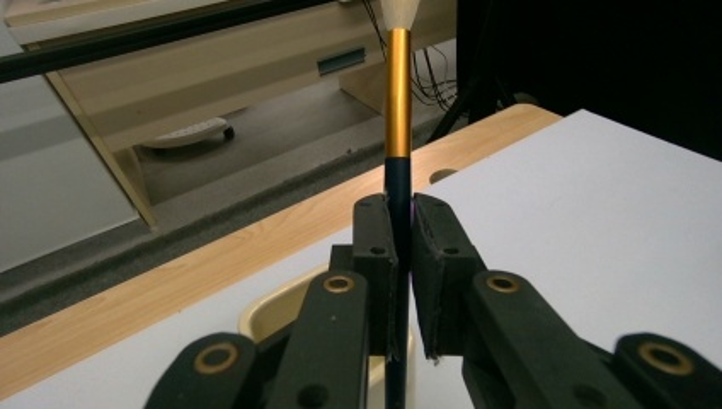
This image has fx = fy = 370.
Prompt: The spot at pixel 91,210 and the spot at pixel 593,230: which is further from the camera? Answer in a sentence.
Response: The spot at pixel 91,210 is deeper.

Prompt: Camera distance of the spot at pixel 159,75 in mm? Tell me briefly.
Response: Approximately 1148 millimetres.

Prompt: Need the farther of the spot at pixel 99,101 and the spot at pixel 564,307 from the camera. Tell me briefly.
Response: The spot at pixel 99,101.

Prompt: From the camera, how far is the spot at pixel 96,258 in mm? Answer in a sentence.
Response: I'd estimate 1271 millimetres.

Prompt: Is the spot at pixel 62,26 out past 2000 millimetres from the camera? Answer yes or no.
Response: no

Prompt: How much distance lies between the spot at pixel 564,307 and the spot at pixel 62,26, point to point in mm? Answer in a sentence.
Response: It's about 1237 millimetres.

